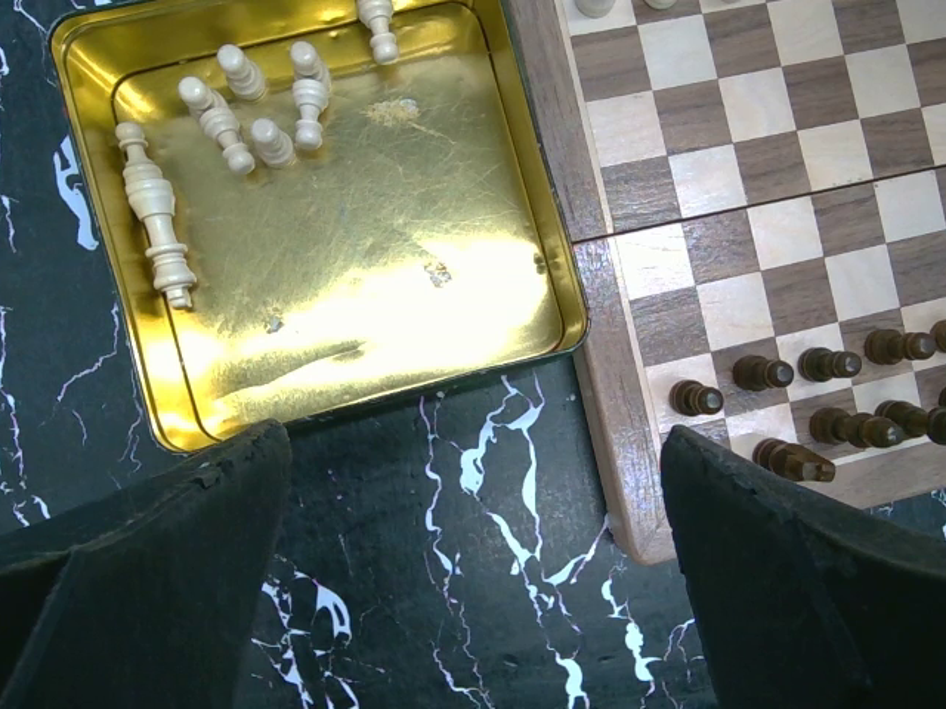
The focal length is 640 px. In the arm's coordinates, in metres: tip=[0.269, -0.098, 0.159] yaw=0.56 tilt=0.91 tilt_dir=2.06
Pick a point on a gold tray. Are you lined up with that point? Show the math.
Gold tray: pixel (383, 266)
Where the gripper would land if lowered straight down: (447, 409)
Gap right in the image ≈ -0.030 m
Gap up in the image ≈ 0.065 m
Image right, in the arm's axes = (cos(yaw), sin(yaw)) = (cos(0.56), sin(0.56)) = (0.847, 0.531)
Image up, in the arm's axes = (-sin(yaw), cos(yaw)) = (-0.531, 0.847)
Move = gap right × image right + gap up × image up = -0.030 × (0.847, 0.531) + 0.065 × (-0.531, 0.847) = (-0.060, 0.039) m
Target = tip + move = (0.269, -0.098) + (-0.060, 0.039) = (0.209, -0.059) m
Distance to move = √((-0.060)² + 0.039²) = 0.072 m
Lined up (within 0.02 m)? 0.072 ≥ 0.02, so no
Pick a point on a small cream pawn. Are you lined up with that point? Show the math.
Small cream pawn: pixel (244, 77)
Where the gripper would land if lowered straight down: (447, 409)
Gap right in the image ≈ -0.088 m
Gap up in the image ≈ 0.140 m
Image right, in the arm's axes = (cos(yaw), sin(yaw)) = (cos(0.56), sin(0.56)) = (0.847, 0.531)
Image up, in the arm's axes = (-sin(yaw), cos(yaw)) = (-0.531, 0.847)
Move = gap right × image right + gap up × image up = -0.088 × (0.847, 0.531) + 0.140 × (-0.531, 0.847) = (-0.149, 0.072) m
Target = tip + move = (0.269, -0.098) + (-0.149, 0.072) = (0.120, -0.026) m
Distance to move = √((-0.149)² + 0.072²) = 0.165 m
Lined up (within 0.02 m)? 0.165 ≥ 0.02, so no
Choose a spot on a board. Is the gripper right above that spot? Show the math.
Board: pixel (858, 161)
Where the gripper would land if lowered straight down: (447, 409)
Gap right in the image ≈ 0.182 m
Gap up in the image ≈ 0.113 m
Image right, in the arm's axes = (cos(yaw), sin(yaw)) = (cos(0.56), sin(0.56)) = (0.847, 0.531)
Image up, in the arm's axes = (-sin(yaw), cos(yaw)) = (-0.531, 0.847)
Move = gap right × image right + gap up × image up = 0.182 × (0.847, 0.531) + 0.113 × (-0.531, 0.847) = (0.094, 0.192) m
Target = tip + move = (0.269, -0.098) + (0.094, 0.192) = (0.363, 0.094) m
Distance to move = √(0.094² + 0.192²) = 0.214 m
Lined up (within 0.02 m)? 0.214 ≥ 0.02, so no
